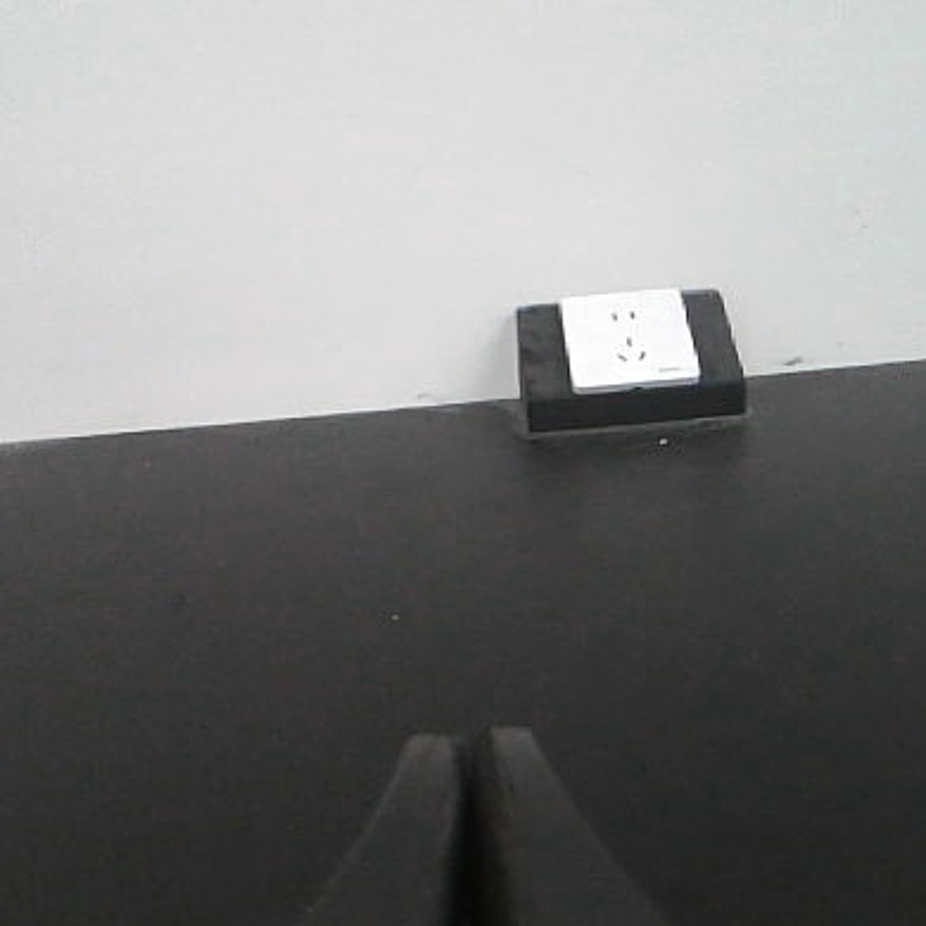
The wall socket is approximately 8.4 cm in width.
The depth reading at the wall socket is 80.2 cm.
